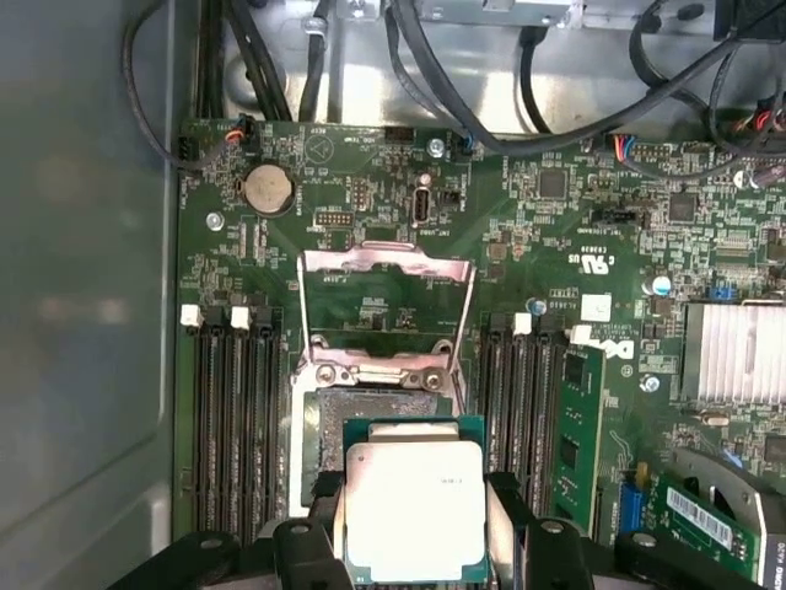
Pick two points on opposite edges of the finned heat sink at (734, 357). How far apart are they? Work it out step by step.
True span: about 4.1 cm
Opposite edges: (734, 402), (735, 306)
Span in pixels = sqrt((735 - 734)^2 + (402 - 306)^2) = 96 px
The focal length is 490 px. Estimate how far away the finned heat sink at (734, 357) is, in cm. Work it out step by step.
Depth = focal length * true span / span in pixels = 490 * 4.1 / 96 = 20.9 cm
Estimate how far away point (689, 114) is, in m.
0.222
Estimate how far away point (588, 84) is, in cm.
22.3
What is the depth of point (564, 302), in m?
0.214
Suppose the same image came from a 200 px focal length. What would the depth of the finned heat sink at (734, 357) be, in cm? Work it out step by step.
Depth = focal length * true span / span in pixels = 200 * 4.1 / 96 = 8.5 cm
